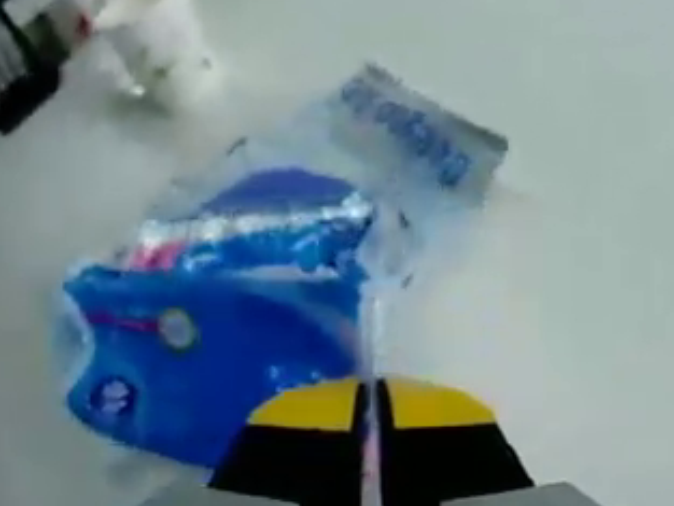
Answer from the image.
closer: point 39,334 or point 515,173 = Point 515,173.
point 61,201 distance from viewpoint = 28 centimeters.
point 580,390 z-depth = 13 centimeters.
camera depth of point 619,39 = 20 centimeters.
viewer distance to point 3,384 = 21 centimeters.
